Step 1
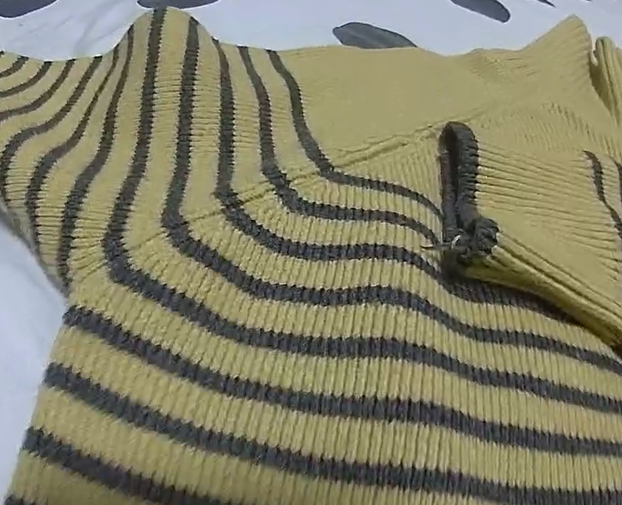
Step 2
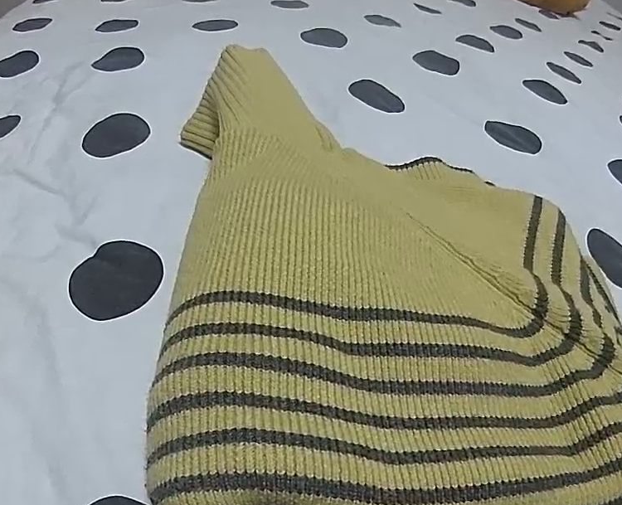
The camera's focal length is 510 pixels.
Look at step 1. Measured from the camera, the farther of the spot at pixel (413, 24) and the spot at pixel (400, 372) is the spot at pixel (413, 24).
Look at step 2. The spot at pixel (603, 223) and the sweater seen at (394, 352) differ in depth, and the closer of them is the sweater seen at (394, 352).
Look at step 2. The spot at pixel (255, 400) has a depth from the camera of 17 centimeters.
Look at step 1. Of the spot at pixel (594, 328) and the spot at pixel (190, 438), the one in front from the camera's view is the spot at pixel (190, 438).
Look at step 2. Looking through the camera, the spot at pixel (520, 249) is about 29 centimeters away.
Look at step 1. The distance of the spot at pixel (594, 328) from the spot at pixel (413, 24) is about 26 centimeters.
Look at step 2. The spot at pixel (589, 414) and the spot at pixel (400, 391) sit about 9 centimeters from each other.
